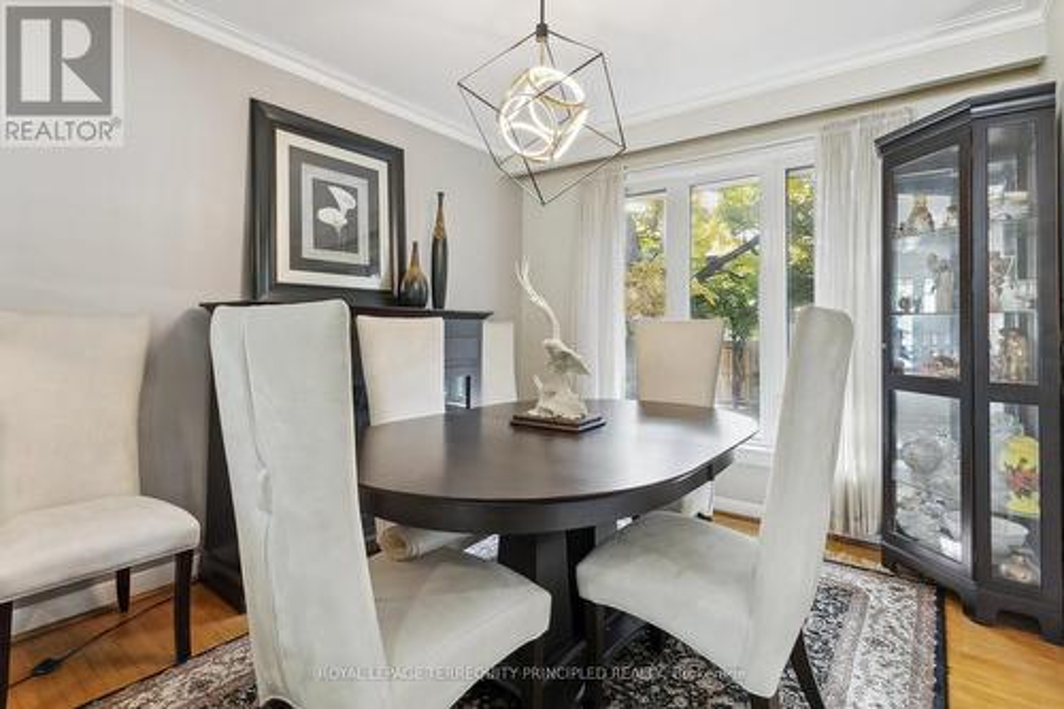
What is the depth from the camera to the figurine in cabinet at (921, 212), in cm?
243.1
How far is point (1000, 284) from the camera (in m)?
2.11
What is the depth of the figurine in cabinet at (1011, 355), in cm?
207.6
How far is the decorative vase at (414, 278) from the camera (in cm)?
311.1
